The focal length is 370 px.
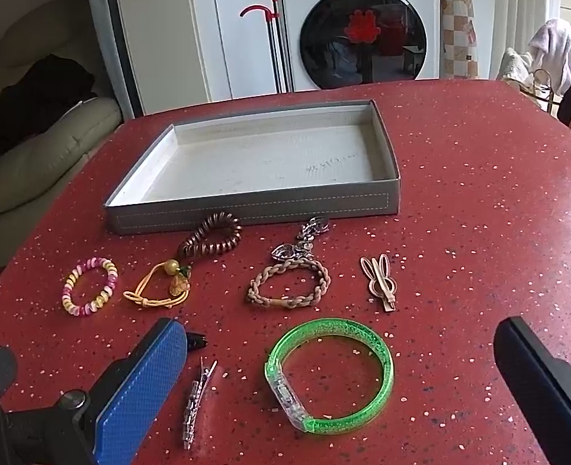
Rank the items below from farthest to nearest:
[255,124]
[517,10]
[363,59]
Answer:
[363,59] → [517,10] → [255,124]

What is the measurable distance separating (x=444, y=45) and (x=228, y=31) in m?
0.868

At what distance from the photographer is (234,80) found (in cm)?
139.6

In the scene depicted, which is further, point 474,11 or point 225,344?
point 474,11

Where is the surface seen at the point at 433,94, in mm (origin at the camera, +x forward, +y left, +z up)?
(533, -238, 227)

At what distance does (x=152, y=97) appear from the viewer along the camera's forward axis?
1.142 meters

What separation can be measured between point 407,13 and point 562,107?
0.708 metres

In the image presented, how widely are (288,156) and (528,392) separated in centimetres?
37.1

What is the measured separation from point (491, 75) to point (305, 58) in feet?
2.367

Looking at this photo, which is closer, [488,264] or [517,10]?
[488,264]

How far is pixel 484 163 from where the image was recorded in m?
0.352

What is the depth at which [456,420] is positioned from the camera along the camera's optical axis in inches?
6.49

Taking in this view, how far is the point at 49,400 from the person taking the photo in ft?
0.693

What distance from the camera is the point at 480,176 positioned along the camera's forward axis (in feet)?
1.104

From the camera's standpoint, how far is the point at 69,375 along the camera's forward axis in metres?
0.229

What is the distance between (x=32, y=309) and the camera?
0.293 metres

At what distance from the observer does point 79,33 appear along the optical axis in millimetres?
1249

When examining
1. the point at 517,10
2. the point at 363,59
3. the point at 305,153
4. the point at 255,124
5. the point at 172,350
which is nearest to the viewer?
the point at 172,350

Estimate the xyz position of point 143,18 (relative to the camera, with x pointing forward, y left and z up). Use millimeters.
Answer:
(965, 482, 669)

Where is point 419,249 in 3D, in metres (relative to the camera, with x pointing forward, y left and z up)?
(0.274, -0.105, -0.014)

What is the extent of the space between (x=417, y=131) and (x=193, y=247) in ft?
1.025

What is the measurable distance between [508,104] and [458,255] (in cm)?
37.5

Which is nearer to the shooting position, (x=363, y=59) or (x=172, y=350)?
(x=172, y=350)
